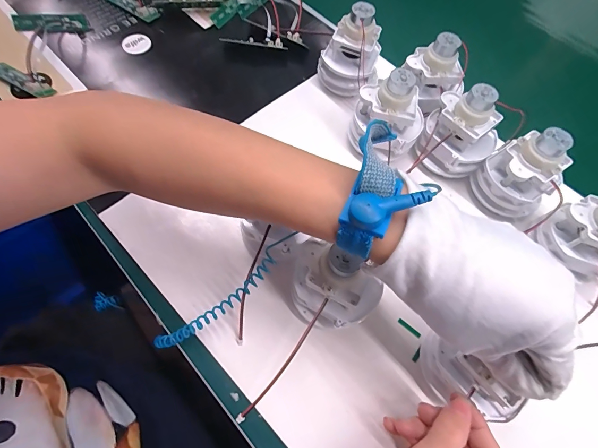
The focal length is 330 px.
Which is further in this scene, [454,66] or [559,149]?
[454,66]

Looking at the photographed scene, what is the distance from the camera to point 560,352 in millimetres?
158

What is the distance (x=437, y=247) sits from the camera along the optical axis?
157 mm

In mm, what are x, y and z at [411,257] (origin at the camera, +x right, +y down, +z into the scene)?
(53, 16, 155)

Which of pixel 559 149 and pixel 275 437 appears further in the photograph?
pixel 559 149

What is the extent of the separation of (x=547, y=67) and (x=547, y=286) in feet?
6.639

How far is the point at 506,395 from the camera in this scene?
8.44 inches

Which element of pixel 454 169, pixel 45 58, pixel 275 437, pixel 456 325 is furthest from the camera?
pixel 45 58

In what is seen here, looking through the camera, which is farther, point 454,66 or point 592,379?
point 454,66

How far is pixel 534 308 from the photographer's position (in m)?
0.151

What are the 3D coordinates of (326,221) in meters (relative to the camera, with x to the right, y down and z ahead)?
(0.014, -0.001, 0.165)

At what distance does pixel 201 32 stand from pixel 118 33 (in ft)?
0.335

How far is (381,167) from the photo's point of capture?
15.3 cm

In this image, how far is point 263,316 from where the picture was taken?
0.917 ft

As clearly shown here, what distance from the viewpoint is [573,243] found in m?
0.279

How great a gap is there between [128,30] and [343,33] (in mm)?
273

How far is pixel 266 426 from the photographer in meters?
0.249

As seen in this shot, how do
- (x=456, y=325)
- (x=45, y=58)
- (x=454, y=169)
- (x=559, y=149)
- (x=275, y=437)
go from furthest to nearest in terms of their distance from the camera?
1. (x=45, y=58)
2. (x=454, y=169)
3. (x=559, y=149)
4. (x=275, y=437)
5. (x=456, y=325)

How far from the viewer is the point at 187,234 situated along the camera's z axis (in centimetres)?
31.5

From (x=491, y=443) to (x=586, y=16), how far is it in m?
1.946

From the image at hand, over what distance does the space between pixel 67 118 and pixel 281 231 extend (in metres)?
0.156

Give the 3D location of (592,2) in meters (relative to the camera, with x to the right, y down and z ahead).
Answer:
(1.219, -0.919, 1.364)

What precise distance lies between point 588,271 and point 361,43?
0.989 feet
